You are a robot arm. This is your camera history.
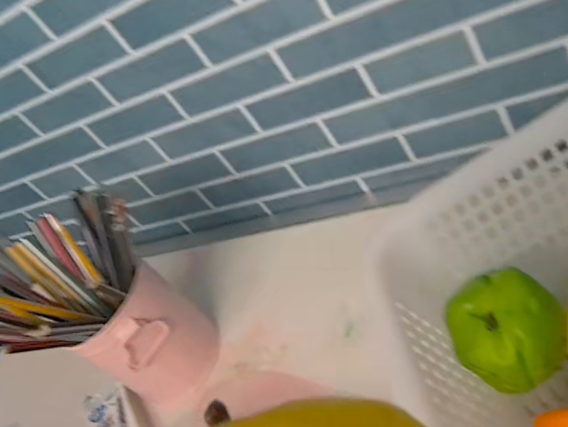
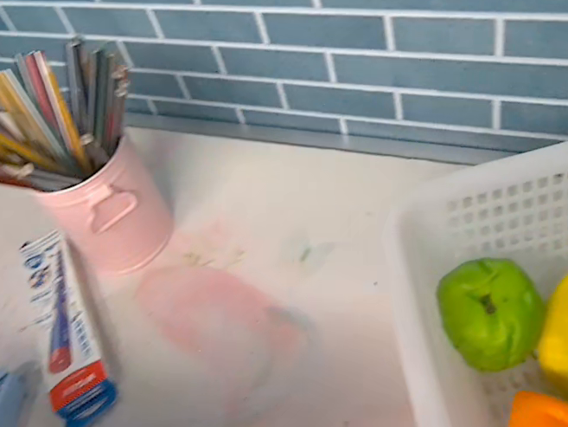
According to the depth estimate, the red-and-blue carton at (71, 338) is 51.1 cm from the camera.
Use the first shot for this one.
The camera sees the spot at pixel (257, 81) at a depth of 51.8 cm.
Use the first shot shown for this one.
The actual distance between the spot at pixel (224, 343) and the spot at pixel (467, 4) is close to 36.0 cm.
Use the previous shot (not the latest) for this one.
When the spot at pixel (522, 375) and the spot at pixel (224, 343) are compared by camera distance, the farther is the spot at pixel (224, 343).
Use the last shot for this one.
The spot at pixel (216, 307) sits 52.1 cm from the camera.
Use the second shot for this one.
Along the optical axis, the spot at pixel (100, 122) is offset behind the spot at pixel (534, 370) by 7.9 cm.
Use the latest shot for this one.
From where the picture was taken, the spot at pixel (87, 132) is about 49.9 cm away.
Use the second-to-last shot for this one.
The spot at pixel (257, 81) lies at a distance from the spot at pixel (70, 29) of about 17.5 cm.
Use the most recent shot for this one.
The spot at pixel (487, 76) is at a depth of 49.8 cm.
